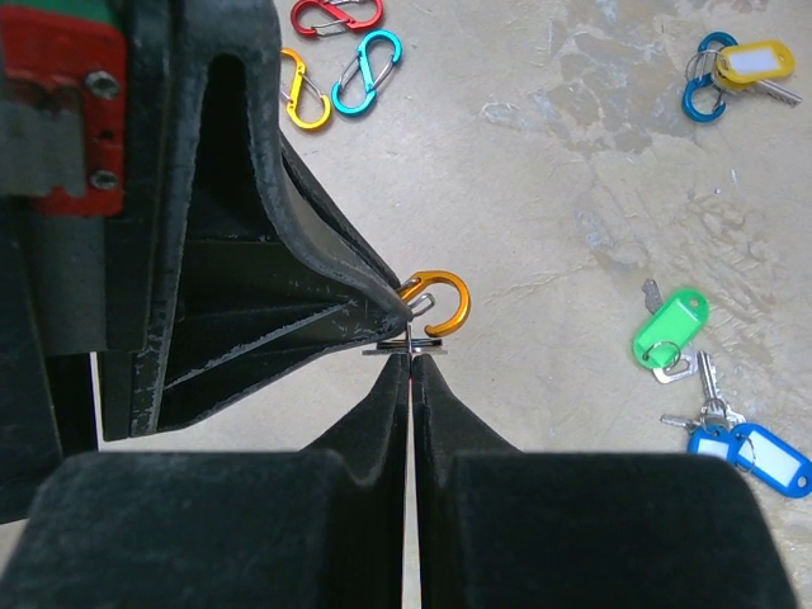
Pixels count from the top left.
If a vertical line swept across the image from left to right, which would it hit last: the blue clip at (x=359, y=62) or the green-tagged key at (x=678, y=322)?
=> the green-tagged key
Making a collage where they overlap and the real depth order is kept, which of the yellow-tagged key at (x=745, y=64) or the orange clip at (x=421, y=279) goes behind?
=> the yellow-tagged key
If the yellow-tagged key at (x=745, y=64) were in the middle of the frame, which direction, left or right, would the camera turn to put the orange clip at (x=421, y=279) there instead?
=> left
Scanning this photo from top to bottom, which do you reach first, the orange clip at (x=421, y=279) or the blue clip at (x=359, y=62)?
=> the blue clip
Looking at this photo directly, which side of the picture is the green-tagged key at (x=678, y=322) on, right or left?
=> right
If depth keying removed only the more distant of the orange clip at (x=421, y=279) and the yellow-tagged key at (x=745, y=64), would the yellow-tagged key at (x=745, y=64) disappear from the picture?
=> yes
